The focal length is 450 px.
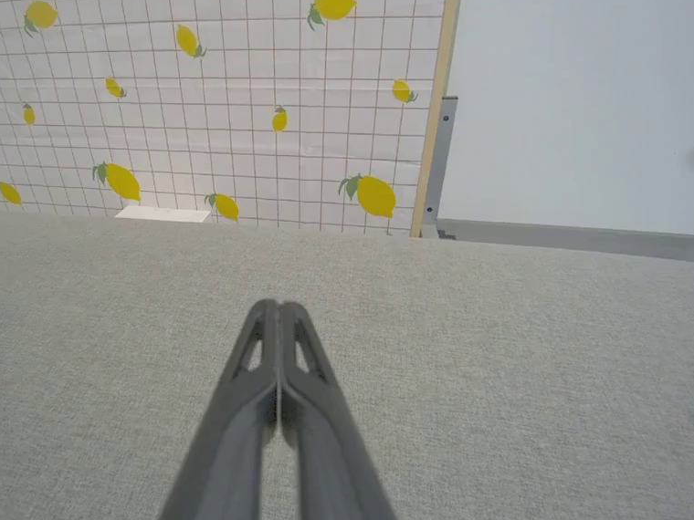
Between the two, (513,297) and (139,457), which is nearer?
(139,457)

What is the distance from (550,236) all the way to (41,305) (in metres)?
1.105

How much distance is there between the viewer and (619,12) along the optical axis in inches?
36.51

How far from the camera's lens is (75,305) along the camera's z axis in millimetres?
329

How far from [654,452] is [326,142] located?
0.759m

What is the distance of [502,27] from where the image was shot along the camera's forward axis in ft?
3.114

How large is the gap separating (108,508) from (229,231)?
0.303 metres

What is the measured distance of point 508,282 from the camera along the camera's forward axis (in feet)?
1.346

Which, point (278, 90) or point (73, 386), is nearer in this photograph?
point (73, 386)

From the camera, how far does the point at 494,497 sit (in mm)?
233

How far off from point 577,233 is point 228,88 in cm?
85.6

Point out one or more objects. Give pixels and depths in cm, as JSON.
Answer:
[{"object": "lemon-print panel", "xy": [171, 99], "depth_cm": 88.8}]

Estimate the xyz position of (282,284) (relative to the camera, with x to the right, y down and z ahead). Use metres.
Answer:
(-0.053, 0.021, 0.377)

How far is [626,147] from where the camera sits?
1.057 metres

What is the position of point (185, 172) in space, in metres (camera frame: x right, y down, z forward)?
(-0.354, -0.195, 0.966)

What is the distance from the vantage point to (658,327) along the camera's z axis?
0.371 meters

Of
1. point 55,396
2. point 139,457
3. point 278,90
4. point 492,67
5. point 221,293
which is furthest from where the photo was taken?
point 492,67

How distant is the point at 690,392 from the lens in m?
0.312
